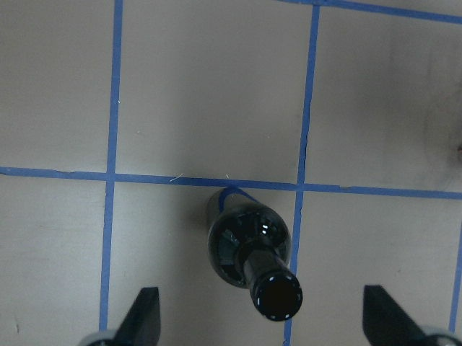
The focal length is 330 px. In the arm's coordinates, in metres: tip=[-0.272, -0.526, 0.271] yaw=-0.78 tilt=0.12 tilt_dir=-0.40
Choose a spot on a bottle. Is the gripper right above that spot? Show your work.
Bottle: pixel (249, 238)
Going straight down, the gripper lands at: (235, 241)
Error right in the picture ≈ 0.010 m
Error up in the picture ≈ 0.003 m
Picture right, in the arm's axes = (cos(yaw), sin(yaw)) = (cos(-0.78), sin(-0.78)) = (0.711, -0.703)
Picture up, in the arm's axes = (-sin(yaw), cos(yaw)) = (0.703, 0.711)
Move = error right × picture right + error up × picture up = 0.010 × (0.711, -0.703) + 0.003 × (0.703, 0.711) = (0.009, -0.005) m
Target = tip + move = (-0.272, -0.526) + (0.009, -0.005) = (-0.263, -0.531) m
Length of the move = √(0.009² + (-0.005)²) = 0.010 m
Lined up (within 0.02 m)? 0.010 < 0.02, so yes
